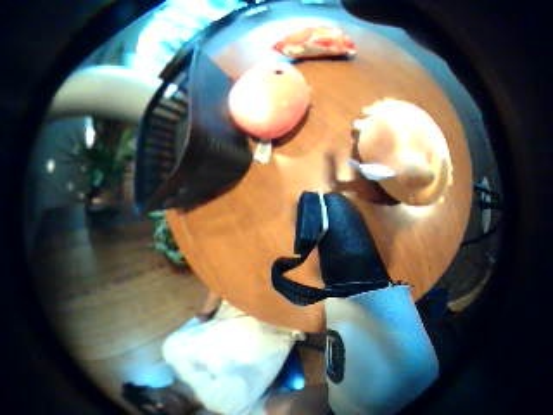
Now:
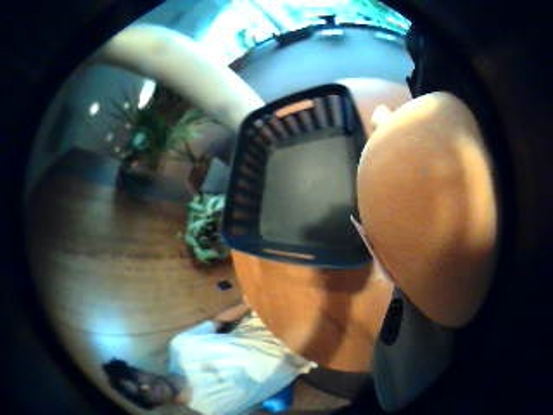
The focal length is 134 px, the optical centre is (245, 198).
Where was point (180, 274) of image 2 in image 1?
[163, 282]
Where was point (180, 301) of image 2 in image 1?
[171, 306]
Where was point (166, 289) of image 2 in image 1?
[155, 299]
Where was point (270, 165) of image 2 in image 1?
[178, 139]
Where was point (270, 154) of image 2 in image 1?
[177, 131]
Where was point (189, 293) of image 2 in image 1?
[177, 295]
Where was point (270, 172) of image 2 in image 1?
[178, 145]
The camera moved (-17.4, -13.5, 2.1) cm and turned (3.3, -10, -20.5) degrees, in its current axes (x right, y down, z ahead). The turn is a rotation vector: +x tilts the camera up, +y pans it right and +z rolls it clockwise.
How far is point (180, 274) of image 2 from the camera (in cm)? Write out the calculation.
Match in image 1: (163, 282)
Lens distortion: too large to triangulate
Depth by eye ≈ 93.3 cm
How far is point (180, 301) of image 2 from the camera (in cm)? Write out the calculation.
Match in image 1: (171, 306)
Lens distortion: too large to triangulate
Depth by eye ≈ 69.9 cm
